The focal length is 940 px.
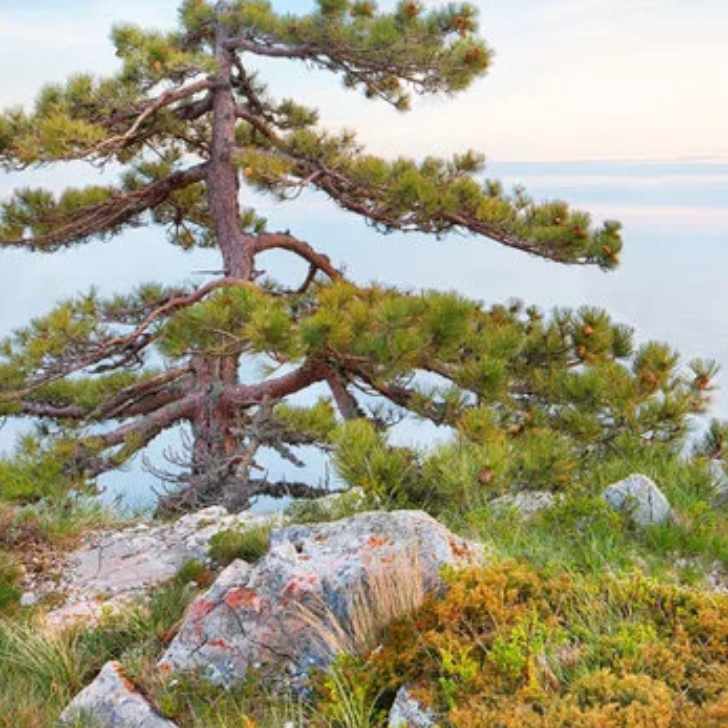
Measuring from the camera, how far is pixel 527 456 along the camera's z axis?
7.45m

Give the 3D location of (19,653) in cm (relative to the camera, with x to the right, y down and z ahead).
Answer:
(-202, 171, 562)

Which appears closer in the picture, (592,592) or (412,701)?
(412,701)

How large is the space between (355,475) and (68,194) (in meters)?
6.83

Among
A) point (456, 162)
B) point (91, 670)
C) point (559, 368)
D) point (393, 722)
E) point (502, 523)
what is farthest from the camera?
point (456, 162)

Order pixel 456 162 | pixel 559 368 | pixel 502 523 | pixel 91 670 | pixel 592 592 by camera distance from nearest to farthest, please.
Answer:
1. pixel 592 592
2. pixel 91 670
3. pixel 502 523
4. pixel 559 368
5. pixel 456 162

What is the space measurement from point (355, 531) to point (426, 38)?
7796 millimetres

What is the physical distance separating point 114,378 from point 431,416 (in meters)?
4.26

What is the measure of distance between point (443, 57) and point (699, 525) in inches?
290

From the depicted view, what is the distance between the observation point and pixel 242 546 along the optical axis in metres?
6.64

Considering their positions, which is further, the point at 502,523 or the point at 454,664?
the point at 502,523

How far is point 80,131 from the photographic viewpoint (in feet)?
34.6

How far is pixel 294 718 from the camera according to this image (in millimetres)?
4291

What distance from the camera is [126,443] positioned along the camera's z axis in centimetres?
1126

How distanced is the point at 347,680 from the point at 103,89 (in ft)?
29.5

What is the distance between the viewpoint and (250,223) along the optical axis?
43.5 ft

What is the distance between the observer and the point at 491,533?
20.4 ft

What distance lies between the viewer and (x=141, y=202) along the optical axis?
13.2 meters

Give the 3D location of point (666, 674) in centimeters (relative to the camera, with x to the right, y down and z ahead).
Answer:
(118, 122, 356)

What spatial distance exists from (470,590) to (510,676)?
655 millimetres

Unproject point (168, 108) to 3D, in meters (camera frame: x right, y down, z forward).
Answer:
(-2.45, -3.23, 12.43)

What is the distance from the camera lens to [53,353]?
10.7 meters

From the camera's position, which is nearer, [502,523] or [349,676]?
[349,676]
